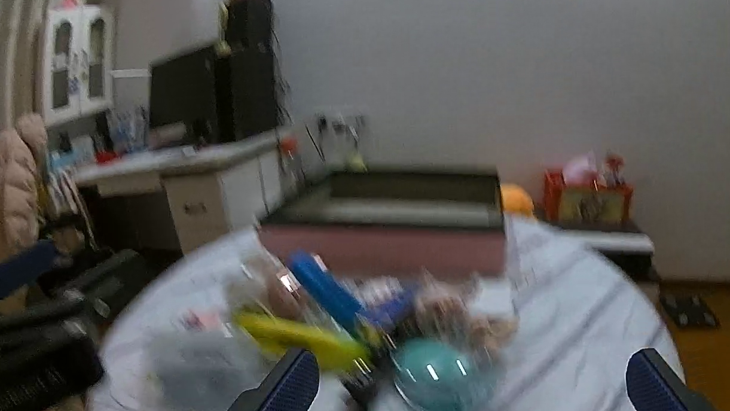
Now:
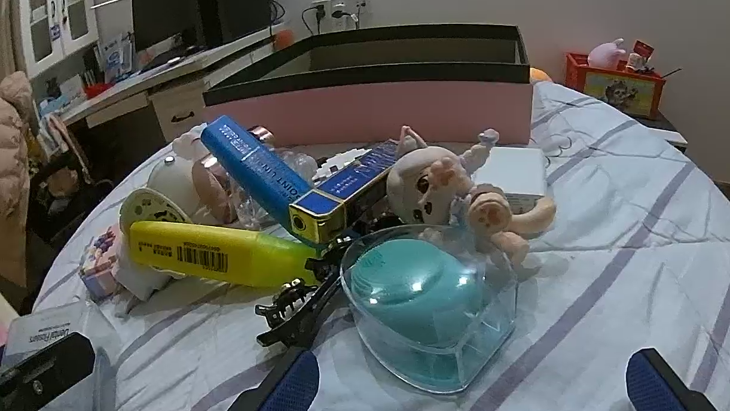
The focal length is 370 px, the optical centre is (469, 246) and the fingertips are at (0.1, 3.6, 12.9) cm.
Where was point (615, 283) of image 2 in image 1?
[554, 365]
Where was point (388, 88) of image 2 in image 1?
[406, 237]
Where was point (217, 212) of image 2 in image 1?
[283, 312]
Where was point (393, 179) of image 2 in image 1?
[420, 308]
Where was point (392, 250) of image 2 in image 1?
[423, 348]
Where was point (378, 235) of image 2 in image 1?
[412, 339]
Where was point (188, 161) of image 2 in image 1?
[261, 274]
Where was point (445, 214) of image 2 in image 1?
[452, 329]
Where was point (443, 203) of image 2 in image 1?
[450, 322]
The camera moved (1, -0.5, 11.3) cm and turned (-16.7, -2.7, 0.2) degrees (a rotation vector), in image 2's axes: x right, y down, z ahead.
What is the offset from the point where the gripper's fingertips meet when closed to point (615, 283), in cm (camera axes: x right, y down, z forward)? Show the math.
Match in image 1: (554, 365)
Lens distortion: small
With the camera's turn undone = (554, 365) rotated by (16.7, 2.7, -0.2) degrees = (568, 254)
Shift in x = 568 - 615 = -47 px
Pixels from centre = 568 - 469 = 99 px
Depth = (focal length * move right - pixels from centre * move ahead) / shift = (370 * 1 - 99 * 11.3) / (-47) = (370 - 1118.7) / (-47) = -748.7 / (-47) = 15.9 cm
Right of the camera ≈ 6.7 cm
Down from the camera ≈ 1.7 cm
From the fingertips = (right, down, depth) - fingertips = (6.7, 1.7, 15.9) - (0.1, 3.6, 12.9) = (6.6, -1.9, 3.0) cm
Would closing now pinch that exact spot? no
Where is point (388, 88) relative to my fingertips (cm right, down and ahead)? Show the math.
Match in image 1: (406, 237)
Lens distortion: too large to triangulate
Depth ≈ 23.4 cm
Right of the camera ≈ -5.6 cm
Down from the camera ≈ -11.0 cm
From the fingertips = (right, down, depth) - fingertips = (-5.6, -11.0, 23.4) - (0.1, 3.6, 12.9) = (-5.7, -14.6, 10.5) cm
Would closing now pinch that exact spot? no
